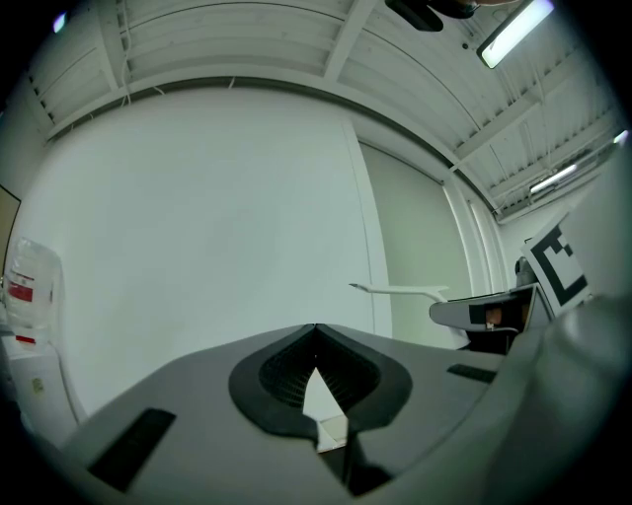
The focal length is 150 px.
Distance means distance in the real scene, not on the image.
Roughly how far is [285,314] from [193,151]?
2.478ft

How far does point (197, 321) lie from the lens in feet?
1.12

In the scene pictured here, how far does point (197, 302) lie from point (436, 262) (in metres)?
1.38

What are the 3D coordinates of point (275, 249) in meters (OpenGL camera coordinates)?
(-0.128, 0.012, -0.468)

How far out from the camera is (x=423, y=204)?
106.7cm

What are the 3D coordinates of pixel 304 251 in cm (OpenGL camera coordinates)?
(-3.5, 0.6, -49.7)

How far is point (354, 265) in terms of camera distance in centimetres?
53.9

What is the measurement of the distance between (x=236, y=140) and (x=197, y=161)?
200mm

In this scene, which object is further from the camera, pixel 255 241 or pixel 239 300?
pixel 255 241

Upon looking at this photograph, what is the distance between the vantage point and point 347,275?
52.0 cm

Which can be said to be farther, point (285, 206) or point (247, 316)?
point (285, 206)

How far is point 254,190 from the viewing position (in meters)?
0.50

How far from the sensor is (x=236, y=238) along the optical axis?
438 millimetres

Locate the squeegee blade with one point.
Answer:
[400, 289]

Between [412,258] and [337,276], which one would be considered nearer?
[337,276]

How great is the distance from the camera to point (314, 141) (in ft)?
2.20

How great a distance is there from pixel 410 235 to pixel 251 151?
1.03 metres

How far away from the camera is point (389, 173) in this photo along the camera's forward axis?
40.12 inches
